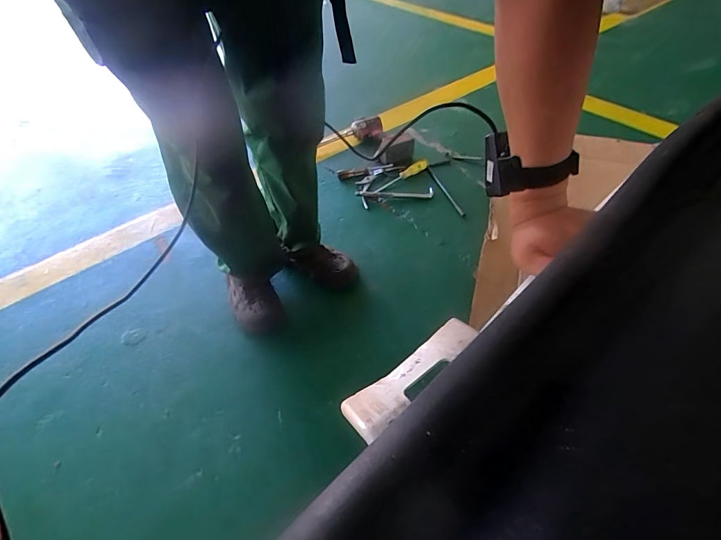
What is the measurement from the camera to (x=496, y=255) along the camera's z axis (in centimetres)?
101.3

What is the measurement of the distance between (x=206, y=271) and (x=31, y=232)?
0.60 metres

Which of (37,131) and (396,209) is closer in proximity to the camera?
(396,209)

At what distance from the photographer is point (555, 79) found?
32.0cm

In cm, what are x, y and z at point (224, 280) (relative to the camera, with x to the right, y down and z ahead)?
(-36.1, 2.9, 104.0)

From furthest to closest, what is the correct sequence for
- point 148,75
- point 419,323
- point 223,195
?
point 419,323 > point 223,195 > point 148,75

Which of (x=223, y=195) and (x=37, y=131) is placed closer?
(x=223, y=195)

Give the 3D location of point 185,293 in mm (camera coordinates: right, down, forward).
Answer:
(-452, 60, 1012)

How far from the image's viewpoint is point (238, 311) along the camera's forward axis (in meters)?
0.93

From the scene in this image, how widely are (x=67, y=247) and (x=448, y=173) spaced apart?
3.903 feet

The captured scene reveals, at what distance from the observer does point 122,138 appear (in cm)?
177.9

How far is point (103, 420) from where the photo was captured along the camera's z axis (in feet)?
2.63

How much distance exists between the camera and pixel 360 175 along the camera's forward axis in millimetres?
1300

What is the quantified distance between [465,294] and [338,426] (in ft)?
1.47

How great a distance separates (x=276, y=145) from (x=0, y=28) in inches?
65.74

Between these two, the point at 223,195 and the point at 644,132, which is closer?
the point at 223,195

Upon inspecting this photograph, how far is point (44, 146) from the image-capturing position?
5.336 ft

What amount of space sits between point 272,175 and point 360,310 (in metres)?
0.38

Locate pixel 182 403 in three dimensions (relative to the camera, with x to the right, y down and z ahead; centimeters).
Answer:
(-37.0, 27.7, 81.2)

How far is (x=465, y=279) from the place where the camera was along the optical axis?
1.01 m

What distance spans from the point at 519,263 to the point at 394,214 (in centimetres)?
81.7

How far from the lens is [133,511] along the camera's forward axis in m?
0.68

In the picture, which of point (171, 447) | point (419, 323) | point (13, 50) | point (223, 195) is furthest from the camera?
point (13, 50)
